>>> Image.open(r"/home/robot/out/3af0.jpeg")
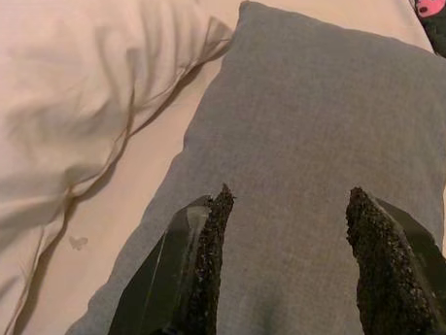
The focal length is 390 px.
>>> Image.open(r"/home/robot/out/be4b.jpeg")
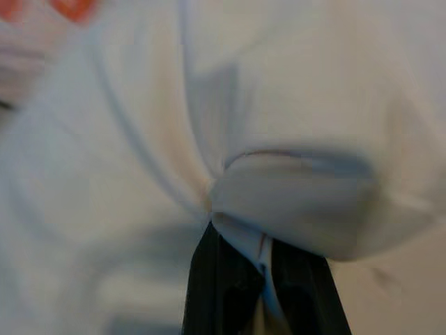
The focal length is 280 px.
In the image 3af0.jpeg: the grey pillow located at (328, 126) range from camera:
0.322 m
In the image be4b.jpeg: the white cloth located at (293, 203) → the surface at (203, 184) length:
0.037 m
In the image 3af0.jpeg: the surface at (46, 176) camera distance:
0.359 m
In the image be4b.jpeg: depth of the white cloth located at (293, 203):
0.066 m
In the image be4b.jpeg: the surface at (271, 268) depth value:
0.066 m
